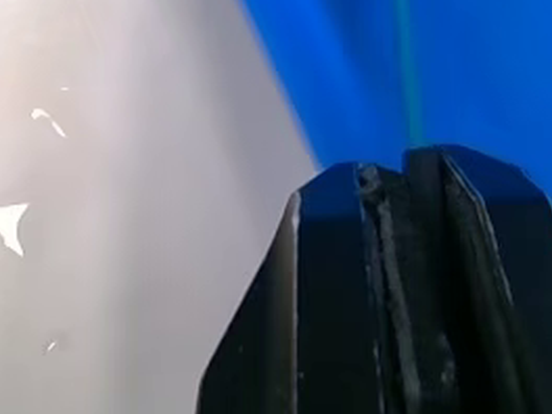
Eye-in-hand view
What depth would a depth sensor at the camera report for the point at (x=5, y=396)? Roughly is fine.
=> 0.18 m.
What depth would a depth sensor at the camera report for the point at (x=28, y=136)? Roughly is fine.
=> 0.20 m.
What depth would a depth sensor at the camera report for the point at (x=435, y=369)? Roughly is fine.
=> 0.06 m.
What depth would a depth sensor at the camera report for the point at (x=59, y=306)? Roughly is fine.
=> 0.18 m.
